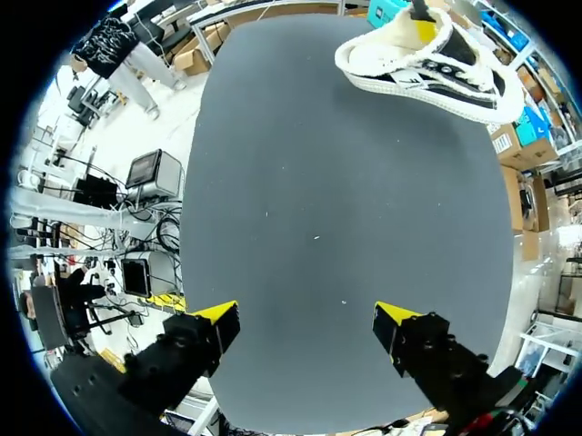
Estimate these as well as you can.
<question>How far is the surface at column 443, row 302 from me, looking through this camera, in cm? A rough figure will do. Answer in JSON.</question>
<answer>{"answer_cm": 24}</answer>
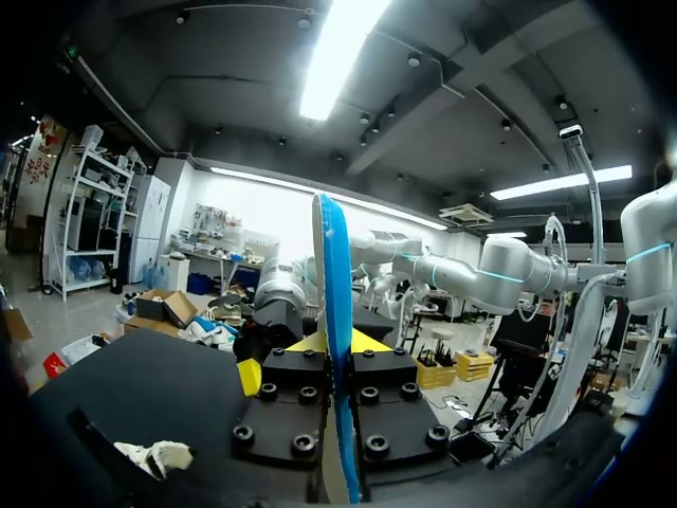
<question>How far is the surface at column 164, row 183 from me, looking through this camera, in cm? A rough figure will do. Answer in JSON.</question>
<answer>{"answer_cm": 316}</answer>
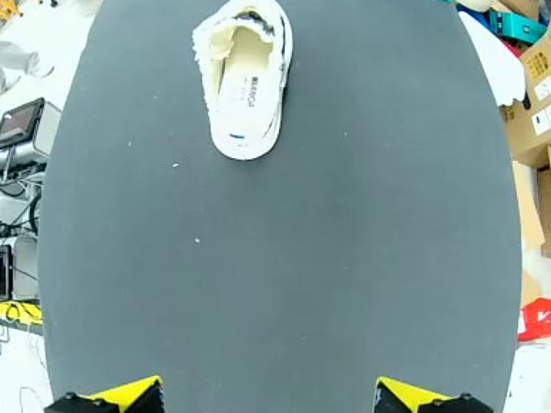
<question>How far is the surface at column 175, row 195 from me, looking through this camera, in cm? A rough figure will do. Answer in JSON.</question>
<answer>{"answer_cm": 34}</answer>
